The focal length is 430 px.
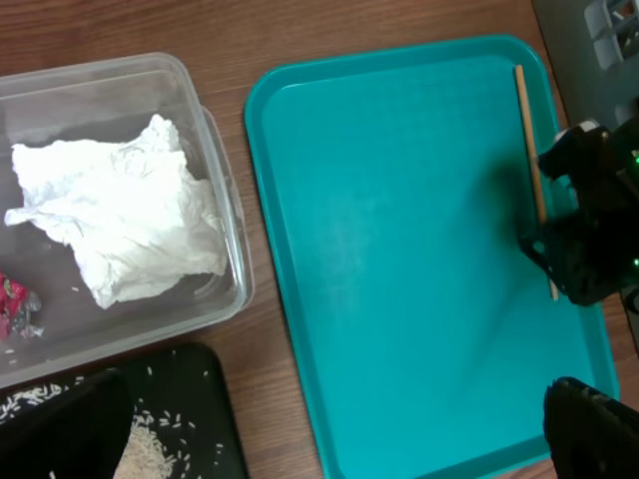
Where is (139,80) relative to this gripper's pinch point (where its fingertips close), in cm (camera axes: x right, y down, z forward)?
(-12.8, -14.4, 20.9)

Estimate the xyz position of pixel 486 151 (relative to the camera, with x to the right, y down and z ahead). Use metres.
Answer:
(0.168, -0.089, 0.426)

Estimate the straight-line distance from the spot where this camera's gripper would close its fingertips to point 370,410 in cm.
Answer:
32.9

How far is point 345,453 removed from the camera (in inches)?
15.39

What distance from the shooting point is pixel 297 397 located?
1.287 feet

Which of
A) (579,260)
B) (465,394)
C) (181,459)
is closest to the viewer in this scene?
(579,260)

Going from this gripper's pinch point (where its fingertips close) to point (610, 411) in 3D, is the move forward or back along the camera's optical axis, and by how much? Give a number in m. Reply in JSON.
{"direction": "back", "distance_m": 0.022}

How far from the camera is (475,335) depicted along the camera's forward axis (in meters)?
0.413

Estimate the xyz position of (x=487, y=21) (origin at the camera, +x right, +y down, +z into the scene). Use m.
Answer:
(0.175, -0.226, 0.439)

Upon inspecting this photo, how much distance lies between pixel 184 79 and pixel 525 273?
0.353 m

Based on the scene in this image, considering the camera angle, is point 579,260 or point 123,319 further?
point 123,319

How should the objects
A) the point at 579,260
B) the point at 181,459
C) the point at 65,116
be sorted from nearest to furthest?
the point at 579,260 → the point at 65,116 → the point at 181,459

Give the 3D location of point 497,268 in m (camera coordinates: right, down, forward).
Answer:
(0.177, 0.028, 0.420)

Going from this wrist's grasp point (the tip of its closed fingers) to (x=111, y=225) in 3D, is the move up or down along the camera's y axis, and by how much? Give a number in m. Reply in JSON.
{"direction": "up", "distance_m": 0.045}

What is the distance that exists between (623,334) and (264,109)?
43.2 centimetres

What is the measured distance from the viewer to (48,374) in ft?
1.202

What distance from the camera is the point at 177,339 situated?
1.258ft

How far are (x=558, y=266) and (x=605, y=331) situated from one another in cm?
15.0

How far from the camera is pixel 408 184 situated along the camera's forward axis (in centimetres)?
41.4

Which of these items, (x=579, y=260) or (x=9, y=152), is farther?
(x=9, y=152)

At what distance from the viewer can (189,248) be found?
0.353 meters

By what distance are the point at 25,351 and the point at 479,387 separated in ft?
1.319

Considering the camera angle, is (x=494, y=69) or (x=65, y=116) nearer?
(x=65, y=116)

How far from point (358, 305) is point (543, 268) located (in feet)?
0.571

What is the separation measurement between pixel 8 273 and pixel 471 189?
418mm

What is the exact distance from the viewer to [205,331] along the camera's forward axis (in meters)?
0.387

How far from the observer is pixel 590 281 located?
1.044 feet
